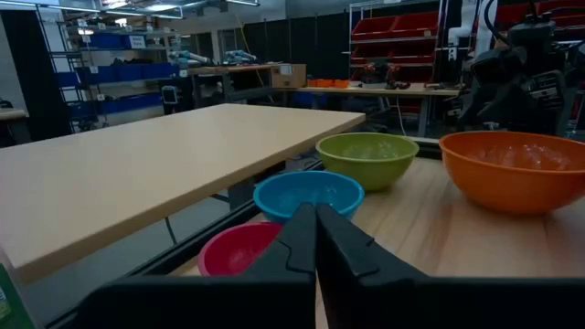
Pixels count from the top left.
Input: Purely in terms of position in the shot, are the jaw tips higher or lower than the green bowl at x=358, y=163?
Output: lower
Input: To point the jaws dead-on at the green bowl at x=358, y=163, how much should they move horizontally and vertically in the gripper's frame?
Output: 9.4 cm to the right, 10.6 cm down
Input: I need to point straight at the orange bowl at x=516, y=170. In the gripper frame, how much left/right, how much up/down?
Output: 28.4 cm to the right, 8.1 cm down
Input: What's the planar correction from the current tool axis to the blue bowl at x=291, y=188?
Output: 1.7 cm to the left, 13.8 cm down
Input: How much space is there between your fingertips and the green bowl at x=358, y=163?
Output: 39.4 cm
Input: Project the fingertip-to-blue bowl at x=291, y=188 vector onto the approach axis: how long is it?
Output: 33.5 cm
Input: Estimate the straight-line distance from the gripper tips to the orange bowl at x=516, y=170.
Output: 39.9 cm
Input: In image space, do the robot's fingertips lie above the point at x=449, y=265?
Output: yes
